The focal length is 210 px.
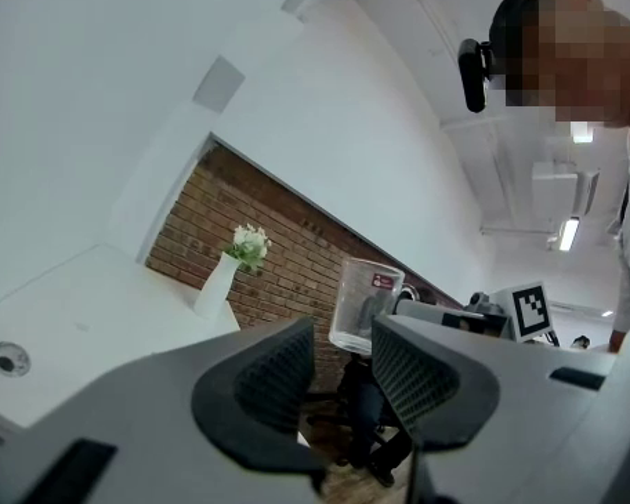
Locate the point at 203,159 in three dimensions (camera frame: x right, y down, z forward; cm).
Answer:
(-58.1, -45.2, 96.0)

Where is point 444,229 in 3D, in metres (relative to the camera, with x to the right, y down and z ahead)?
(1.456, -0.221, 2.085)

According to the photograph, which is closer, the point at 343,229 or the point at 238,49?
the point at 238,49

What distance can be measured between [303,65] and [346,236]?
1174 millimetres

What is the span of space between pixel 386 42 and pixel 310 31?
847mm

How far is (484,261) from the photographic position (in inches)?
128.02

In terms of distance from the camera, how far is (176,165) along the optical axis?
751 mm

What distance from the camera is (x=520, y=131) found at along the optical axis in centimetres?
140.0

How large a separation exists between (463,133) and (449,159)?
348 millimetres

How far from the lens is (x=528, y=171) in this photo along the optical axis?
5.793ft

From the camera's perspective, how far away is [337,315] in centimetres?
23.7

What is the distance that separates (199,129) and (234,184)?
351 millimetres

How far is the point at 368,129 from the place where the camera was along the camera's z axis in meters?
1.28

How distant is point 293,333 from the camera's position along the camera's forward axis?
0.11 metres

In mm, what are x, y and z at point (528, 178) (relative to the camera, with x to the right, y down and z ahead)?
(2875, -908, 1855)

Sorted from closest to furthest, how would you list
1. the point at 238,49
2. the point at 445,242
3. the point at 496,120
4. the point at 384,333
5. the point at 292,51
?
the point at 384,333 < the point at 238,49 < the point at 292,51 < the point at 496,120 < the point at 445,242

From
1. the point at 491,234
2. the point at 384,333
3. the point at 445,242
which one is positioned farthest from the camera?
the point at 491,234

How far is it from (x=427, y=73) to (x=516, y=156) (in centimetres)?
159.4

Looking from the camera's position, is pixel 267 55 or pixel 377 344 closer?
pixel 377 344

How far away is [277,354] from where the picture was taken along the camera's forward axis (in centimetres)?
9.4

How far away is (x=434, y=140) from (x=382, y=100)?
856mm

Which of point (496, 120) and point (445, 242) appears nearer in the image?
point (496, 120)

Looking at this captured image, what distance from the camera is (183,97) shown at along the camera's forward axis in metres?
0.61
